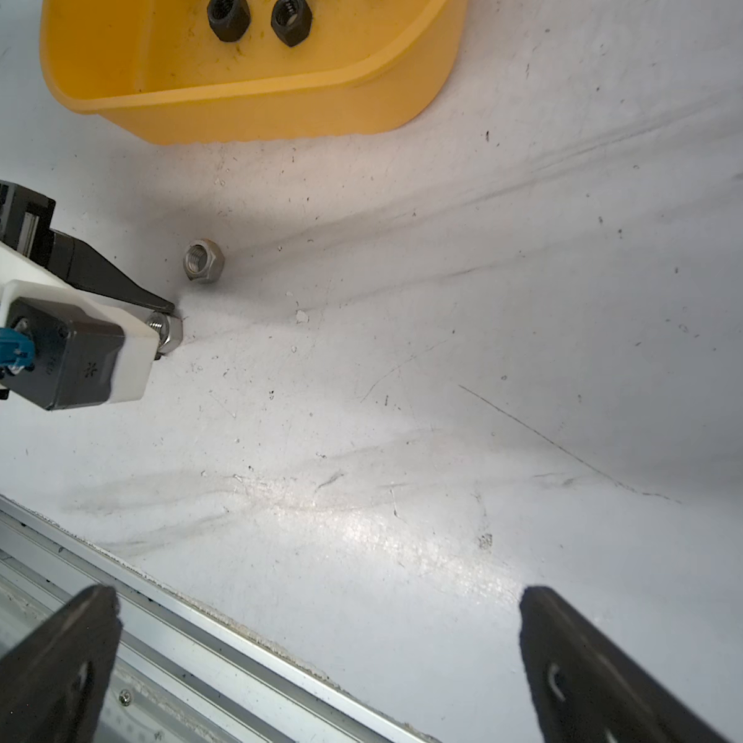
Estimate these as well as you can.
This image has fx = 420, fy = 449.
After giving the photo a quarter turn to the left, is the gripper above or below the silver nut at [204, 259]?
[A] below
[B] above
[B]
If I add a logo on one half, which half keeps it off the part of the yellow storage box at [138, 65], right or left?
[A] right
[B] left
[A]
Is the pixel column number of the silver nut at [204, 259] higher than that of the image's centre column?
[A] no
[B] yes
[A]
